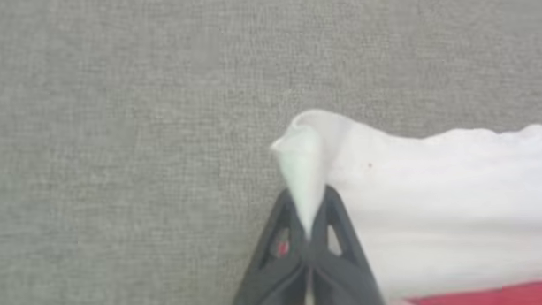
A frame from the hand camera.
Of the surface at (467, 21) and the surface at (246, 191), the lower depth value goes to the surface at (246, 191).
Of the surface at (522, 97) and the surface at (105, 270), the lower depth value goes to the surface at (105, 270).
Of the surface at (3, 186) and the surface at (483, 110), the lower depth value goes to the surface at (3, 186).
